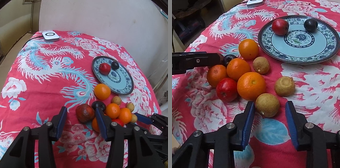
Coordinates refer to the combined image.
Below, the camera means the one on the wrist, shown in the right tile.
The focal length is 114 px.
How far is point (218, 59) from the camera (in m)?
0.157
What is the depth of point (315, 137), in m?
0.063
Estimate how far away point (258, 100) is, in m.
0.116
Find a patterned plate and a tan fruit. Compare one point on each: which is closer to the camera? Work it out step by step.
Patterned plate: pixel (329, 52), depth ≈ 15.9 cm
Tan fruit: pixel (267, 104), depth ≈ 11.0 cm
Compare the depths: 11.0 < 15.9
Closer: tan fruit
